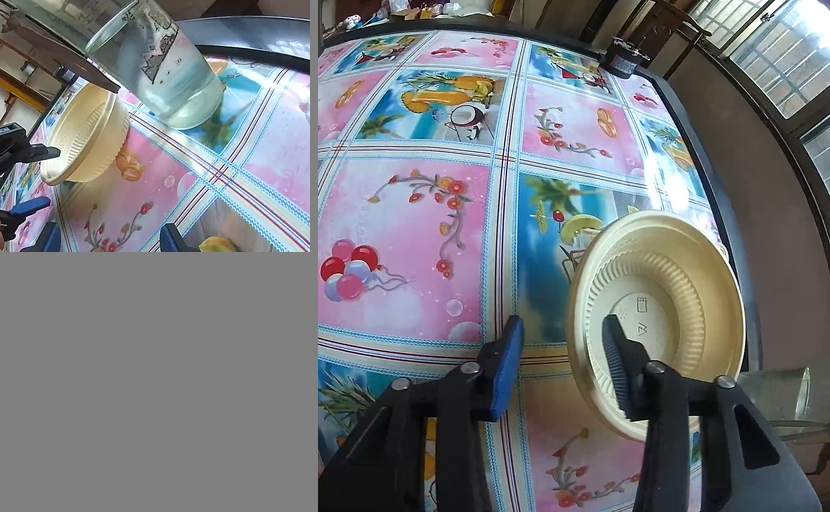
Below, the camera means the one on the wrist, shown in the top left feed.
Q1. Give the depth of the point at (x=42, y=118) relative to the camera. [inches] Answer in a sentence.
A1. The point at (x=42, y=118) sits 24.7 in from the camera.

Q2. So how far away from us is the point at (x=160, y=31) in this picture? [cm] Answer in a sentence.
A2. The point at (x=160, y=31) appears at a camera distance of 13.7 cm.

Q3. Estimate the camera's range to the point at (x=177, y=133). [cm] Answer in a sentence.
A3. In camera coordinates, the point at (x=177, y=133) has a depth of 19.6 cm.

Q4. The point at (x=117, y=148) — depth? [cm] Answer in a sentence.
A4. The point at (x=117, y=148) appears at a camera distance of 22.4 cm.

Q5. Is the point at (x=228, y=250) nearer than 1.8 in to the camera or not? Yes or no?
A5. No

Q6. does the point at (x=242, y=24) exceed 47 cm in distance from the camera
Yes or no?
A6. No

